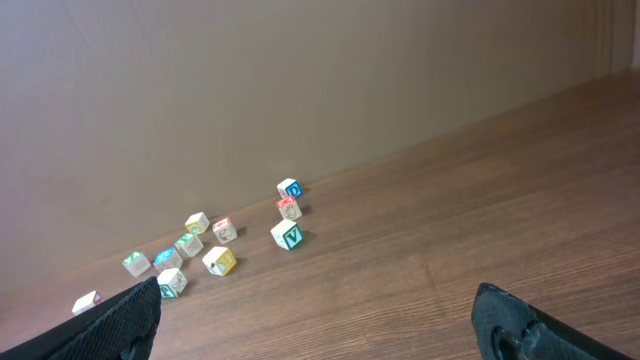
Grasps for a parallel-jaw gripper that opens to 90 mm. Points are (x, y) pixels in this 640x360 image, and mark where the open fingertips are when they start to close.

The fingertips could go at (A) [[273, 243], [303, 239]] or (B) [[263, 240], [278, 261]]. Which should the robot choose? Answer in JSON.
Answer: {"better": "A", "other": "misses"}

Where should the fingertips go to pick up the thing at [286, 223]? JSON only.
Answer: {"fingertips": [[275, 249], [302, 227]]}

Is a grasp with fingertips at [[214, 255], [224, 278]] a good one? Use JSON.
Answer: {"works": true}

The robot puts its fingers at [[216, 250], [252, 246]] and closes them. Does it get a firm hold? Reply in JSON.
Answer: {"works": false, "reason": "misses"}

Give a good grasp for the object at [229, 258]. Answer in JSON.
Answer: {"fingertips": [[210, 280], [233, 251]]}

